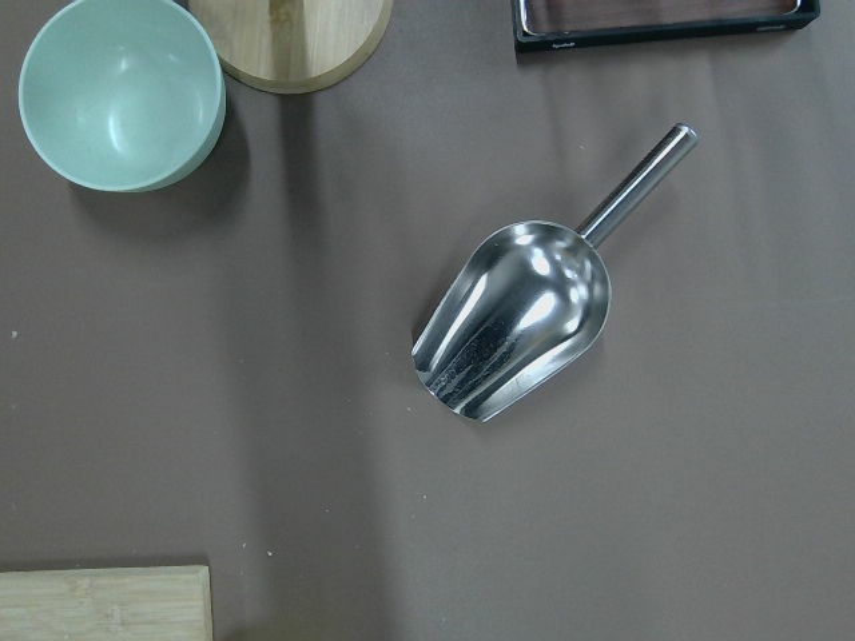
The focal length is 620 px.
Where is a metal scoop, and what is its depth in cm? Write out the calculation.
Position in the image: (524, 310)
Edges: (532, 220), (604, 321)
Span in pixels = sqrt((604 - 532)^2 + (321 - 220)^2) = 124 px
Actual span ≈ 7.9 cm
Depth = focal length * actual span / span in pixels = 620 * 7.9 / 124 = 39.5 cm
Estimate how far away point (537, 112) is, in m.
0.440
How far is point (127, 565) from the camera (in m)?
0.436
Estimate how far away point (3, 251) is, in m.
0.449
